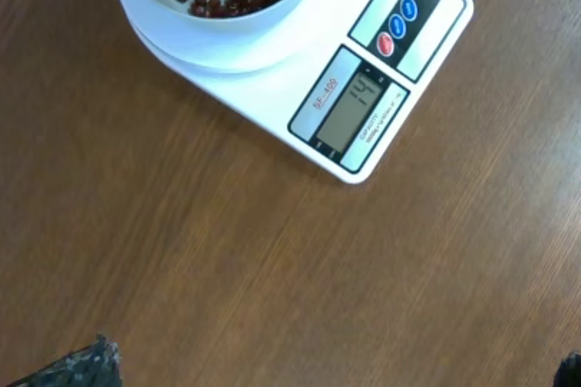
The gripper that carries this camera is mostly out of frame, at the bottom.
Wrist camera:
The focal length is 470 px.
Input: How far is it, along the gripper's heading, from the fingertips to the scale located at (322, 73), in cm?
Output: 24.2 cm.
Input: How far from the tips of my gripper is the display located at (363, 91), in cm?
Output: 24.1 cm.
Input: pointing at the scale located at (322, 73): required horizontal and vertical move
(Unit: cm)
Output: Left: 1.4 cm, then up: 1.9 cm.
